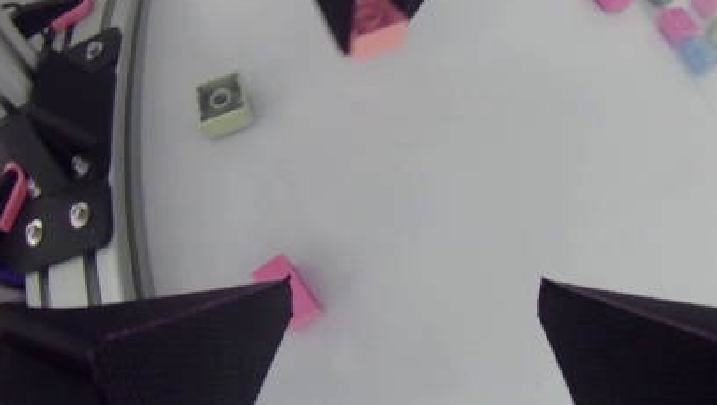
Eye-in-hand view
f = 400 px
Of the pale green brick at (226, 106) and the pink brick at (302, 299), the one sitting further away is the pale green brick.
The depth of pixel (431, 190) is 9.1 in.
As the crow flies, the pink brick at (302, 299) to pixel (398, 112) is 5.2 in.
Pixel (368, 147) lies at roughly 9.5 in from the camera.
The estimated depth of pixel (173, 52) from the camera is 10.8 in.
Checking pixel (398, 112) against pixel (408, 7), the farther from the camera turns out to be pixel (398, 112).
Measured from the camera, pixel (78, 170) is 7.4 in away.
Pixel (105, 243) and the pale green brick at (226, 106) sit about 4.2 in from each other.
